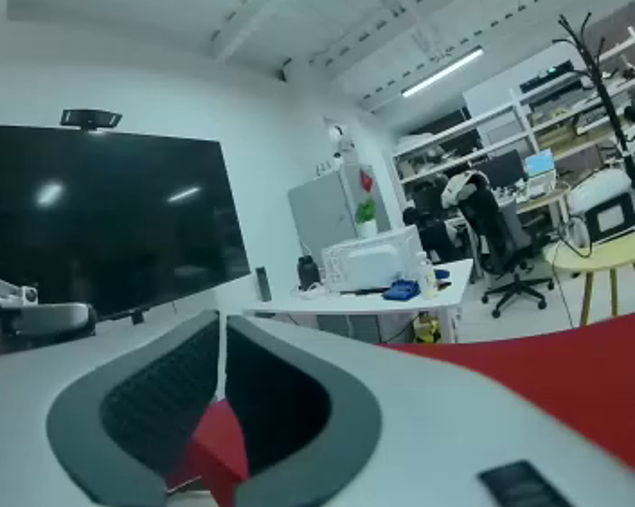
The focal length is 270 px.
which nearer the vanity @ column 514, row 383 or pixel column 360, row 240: Can't see any vanity
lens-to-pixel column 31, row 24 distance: 61 cm
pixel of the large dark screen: column 80, row 220
